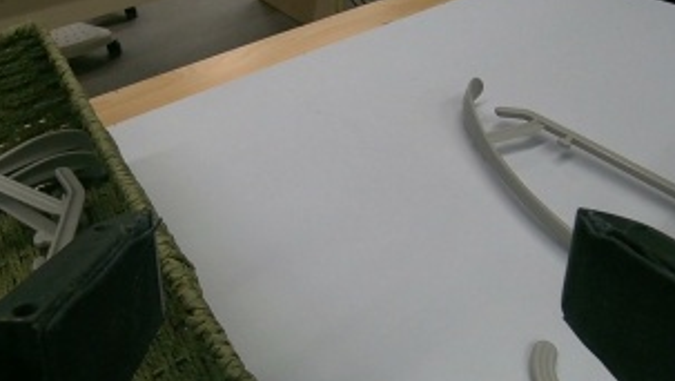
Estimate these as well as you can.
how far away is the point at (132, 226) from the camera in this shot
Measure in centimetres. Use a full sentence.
The distance between the lens and the point at (132, 226) is 8.4 cm.
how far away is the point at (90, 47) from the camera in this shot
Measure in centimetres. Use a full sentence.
The distance between the lens and the point at (90, 47) is 166.5 cm.
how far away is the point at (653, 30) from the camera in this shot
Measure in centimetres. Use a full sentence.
The distance between the lens and the point at (653, 30) is 51.9 cm.
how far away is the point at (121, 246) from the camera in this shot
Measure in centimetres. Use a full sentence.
The distance between the lens and the point at (121, 246) is 7.8 cm.
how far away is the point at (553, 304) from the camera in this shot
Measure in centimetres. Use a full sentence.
The distance between the lens and the point at (553, 304) is 27.1 cm.
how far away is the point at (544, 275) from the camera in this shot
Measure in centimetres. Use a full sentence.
The distance between the lens and the point at (544, 275) is 28.6 cm.
